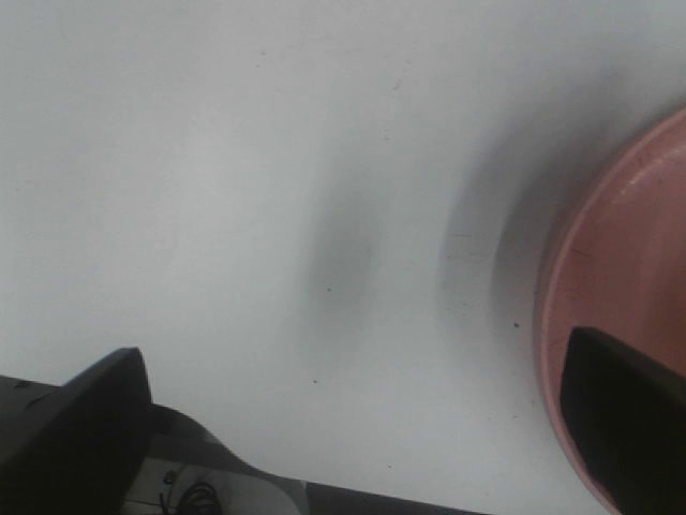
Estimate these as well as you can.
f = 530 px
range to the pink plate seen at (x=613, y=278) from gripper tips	7.0 in.
